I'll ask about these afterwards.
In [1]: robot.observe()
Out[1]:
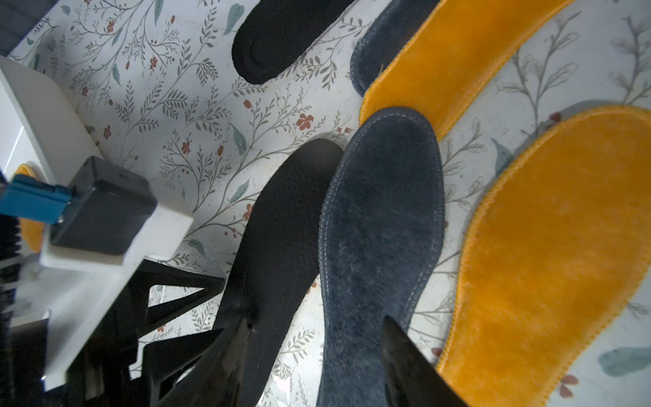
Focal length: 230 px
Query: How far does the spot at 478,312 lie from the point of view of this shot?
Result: 5.5 inches
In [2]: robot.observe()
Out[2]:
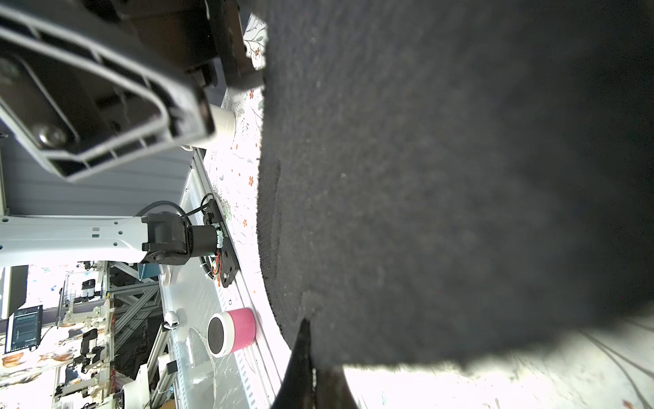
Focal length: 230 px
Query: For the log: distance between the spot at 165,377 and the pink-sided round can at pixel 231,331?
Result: 23.2 inches
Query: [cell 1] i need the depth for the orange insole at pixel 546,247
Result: 5.1 inches
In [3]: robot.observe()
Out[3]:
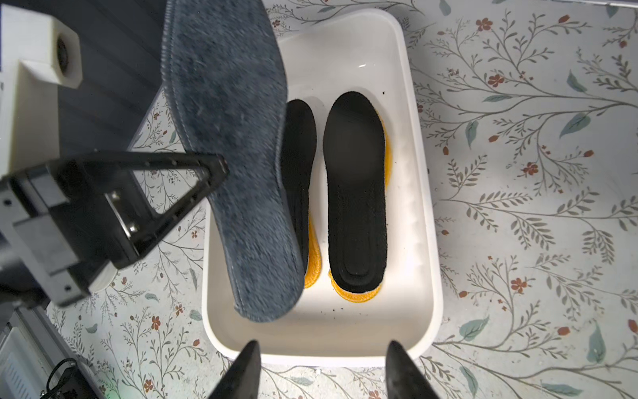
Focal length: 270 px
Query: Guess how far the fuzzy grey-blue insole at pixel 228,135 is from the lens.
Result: 8.0 inches
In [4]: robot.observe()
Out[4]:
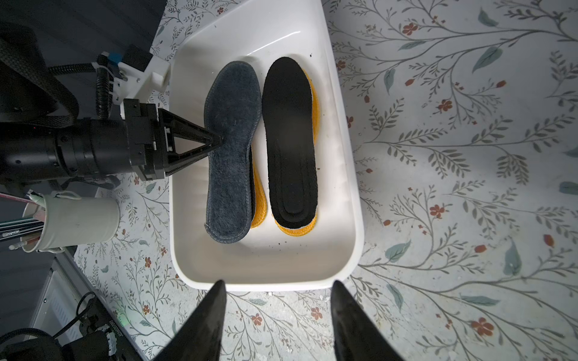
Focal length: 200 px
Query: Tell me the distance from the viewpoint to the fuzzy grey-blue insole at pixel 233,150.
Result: 11.8 inches
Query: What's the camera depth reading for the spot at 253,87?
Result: 12.1 inches
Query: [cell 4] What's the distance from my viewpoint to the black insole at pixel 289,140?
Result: 10.9 inches
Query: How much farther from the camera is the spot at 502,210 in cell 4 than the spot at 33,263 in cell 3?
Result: 2.9 inches
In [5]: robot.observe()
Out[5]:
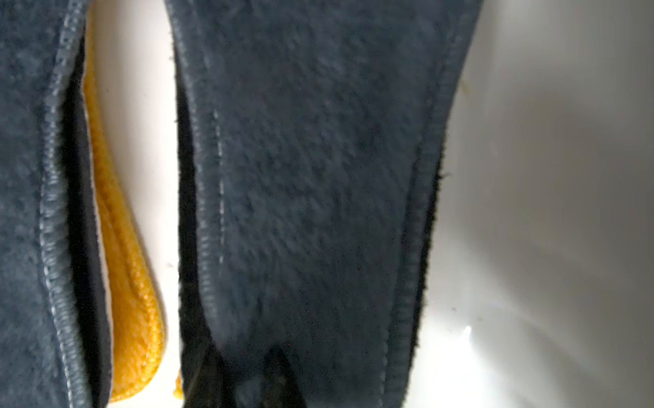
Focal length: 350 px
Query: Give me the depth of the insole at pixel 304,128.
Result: 2.9 inches
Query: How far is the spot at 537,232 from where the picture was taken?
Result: 4.6 inches
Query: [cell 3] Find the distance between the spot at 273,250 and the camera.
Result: 9.0 inches
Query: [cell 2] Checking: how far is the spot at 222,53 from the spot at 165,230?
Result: 15.4 inches
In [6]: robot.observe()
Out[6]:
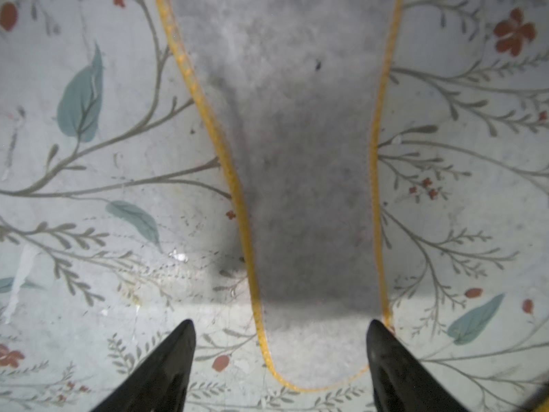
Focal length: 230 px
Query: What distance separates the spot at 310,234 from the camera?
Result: 4.0 inches
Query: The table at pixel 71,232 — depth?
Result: 4.0 inches
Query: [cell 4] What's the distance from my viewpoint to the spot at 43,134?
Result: 7.2 inches
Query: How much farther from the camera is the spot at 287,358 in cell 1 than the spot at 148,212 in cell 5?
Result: 3.1 inches
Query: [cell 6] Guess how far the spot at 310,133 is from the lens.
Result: 3.5 inches
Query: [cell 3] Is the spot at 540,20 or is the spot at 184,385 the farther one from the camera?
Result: the spot at 184,385
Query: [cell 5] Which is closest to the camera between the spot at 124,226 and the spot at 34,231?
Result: the spot at 34,231
